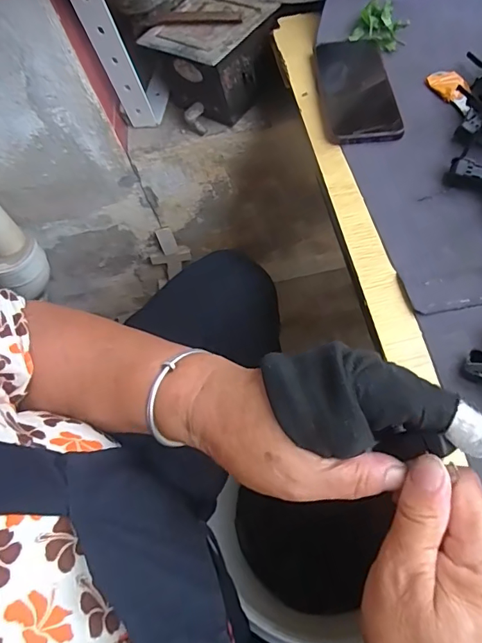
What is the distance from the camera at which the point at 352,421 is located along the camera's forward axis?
0.213 meters

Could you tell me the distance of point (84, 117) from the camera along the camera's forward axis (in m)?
0.560

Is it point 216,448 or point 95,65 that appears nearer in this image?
point 216,448

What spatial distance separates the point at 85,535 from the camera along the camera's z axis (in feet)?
0.789

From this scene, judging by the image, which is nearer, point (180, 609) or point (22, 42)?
point (180, 609)

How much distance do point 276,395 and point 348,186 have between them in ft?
0.862

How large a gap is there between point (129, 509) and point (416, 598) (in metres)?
0.149

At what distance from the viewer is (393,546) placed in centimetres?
22.1

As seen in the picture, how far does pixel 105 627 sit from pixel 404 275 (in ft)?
0.965

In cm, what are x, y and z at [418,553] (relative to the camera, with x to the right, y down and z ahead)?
(8.1, 10.1, 21.4)

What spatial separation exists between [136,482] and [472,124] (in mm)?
421

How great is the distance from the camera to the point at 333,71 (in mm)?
658

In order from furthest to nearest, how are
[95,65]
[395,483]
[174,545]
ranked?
[95,65] > [174,545] > [395,483]

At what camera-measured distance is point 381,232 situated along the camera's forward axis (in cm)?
38.8

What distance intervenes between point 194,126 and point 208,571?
0.523m

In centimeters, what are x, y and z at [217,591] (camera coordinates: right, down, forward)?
(-1.0, 14.5, 27.9)

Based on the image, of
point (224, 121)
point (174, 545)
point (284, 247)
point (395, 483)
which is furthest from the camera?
point (284, 247)

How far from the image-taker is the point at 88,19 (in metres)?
0.490

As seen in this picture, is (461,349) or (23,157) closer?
(461,349)

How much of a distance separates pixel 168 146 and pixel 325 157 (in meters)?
0.278

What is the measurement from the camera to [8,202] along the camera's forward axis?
664 millimetres

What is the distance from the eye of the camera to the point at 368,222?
1.307 feet

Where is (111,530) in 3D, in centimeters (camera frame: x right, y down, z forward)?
(-6.2, 10.0, 25.1)
